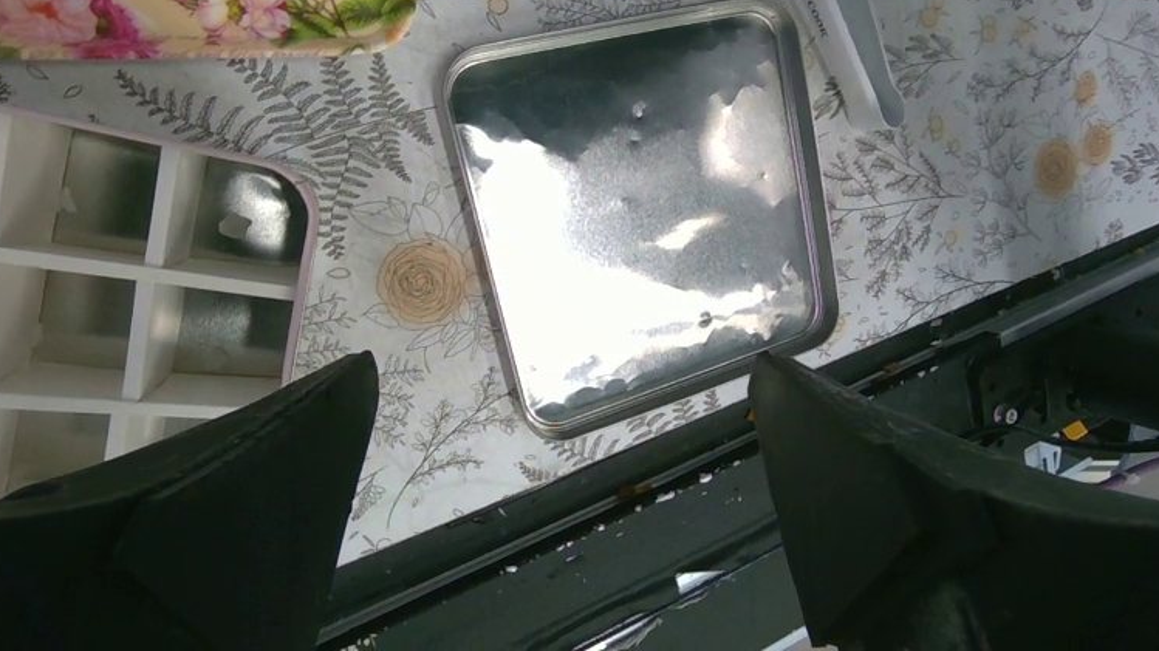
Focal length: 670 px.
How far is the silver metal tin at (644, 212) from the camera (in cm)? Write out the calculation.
Real size ≈ 18.9 cm
Endpoints: (609, 24), (679, 396)
Size in pixels = √((679 − 609)² + (396 − 24)²) = 379 px
Distance = focal length × real size ÷ size in pixels = 670 × 18.9 ÷ 379 = 33.4 cm
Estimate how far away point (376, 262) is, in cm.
29.2
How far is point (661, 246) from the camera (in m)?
0.337
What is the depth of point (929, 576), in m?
0.077
